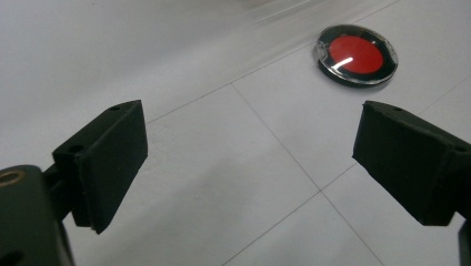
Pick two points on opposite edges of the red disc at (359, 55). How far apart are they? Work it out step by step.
Physical size ≈ 4.0 cm
Edges: (330, 48), (382, 61)
Size in pixels = √((382 - 330)² + (61 - 48)²) = 54 px
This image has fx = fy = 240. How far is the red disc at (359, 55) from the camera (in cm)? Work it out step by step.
Depth = focal length × physical size / size in pixels = 240 × 4.0 / 54 = 17.8 cm
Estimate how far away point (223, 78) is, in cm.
17.3
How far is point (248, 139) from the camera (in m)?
0.150
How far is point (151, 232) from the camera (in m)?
0.120
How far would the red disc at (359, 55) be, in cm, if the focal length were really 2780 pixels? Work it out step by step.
Depth = focal length × physical size / size in pixels = 2780 × 4.0 / 54 = 205.9 cm
